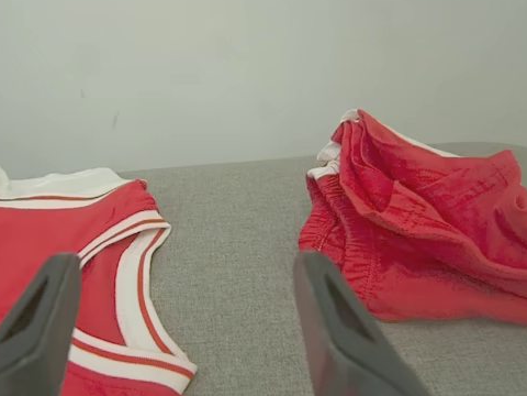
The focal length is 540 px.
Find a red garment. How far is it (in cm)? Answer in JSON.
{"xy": [451, 249], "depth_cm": 27.6}
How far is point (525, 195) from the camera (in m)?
0.280
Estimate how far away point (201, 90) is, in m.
0.609
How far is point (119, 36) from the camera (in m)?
0.578
